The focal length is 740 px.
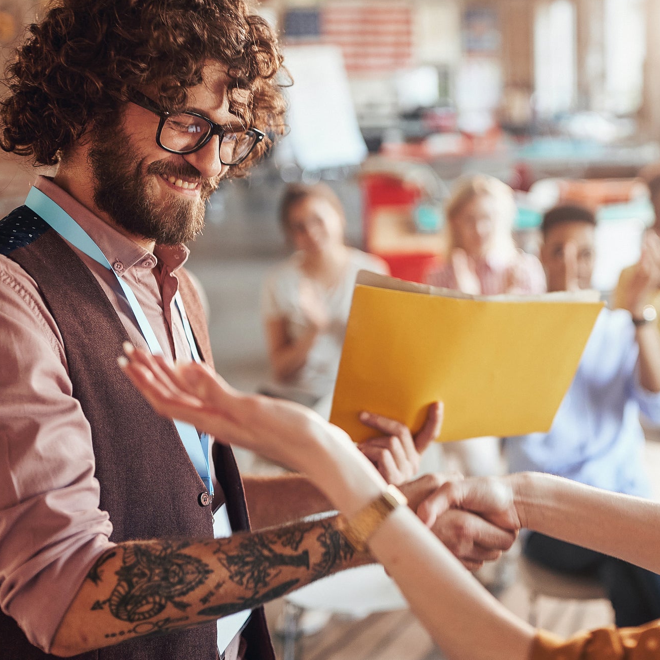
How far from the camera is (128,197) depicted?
40.0 inches

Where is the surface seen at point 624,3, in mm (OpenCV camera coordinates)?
(4844, -5366, 12050)

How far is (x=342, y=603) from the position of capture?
1894 mm

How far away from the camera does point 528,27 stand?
1553 centimetres

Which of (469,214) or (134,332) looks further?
(469,214)

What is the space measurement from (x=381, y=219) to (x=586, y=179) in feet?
7.60

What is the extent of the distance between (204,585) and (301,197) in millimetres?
2627

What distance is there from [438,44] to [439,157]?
761 cm

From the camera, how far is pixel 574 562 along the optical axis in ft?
6.19

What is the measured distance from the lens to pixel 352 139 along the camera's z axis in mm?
6675

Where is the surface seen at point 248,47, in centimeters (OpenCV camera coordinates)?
(-13, -43, 113)

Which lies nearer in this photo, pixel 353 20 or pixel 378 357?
pixel 378 357

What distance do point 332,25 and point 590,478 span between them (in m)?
14.1

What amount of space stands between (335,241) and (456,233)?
0.58 meters

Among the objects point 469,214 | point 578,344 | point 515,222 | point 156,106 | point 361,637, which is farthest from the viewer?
point 515,222

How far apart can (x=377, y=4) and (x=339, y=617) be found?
46.7ft

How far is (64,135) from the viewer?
1083mm

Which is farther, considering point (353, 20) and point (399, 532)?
point (353, 20)

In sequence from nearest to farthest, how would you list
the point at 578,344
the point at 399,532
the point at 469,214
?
the point at 399,532 → the point at 578,344 → the point at 469,214

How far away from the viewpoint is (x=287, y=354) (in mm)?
3095

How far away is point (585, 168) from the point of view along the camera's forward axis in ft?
24.6

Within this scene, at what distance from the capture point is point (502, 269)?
3.39 meters

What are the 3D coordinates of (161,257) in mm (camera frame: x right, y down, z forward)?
(-270, -116, 1178)
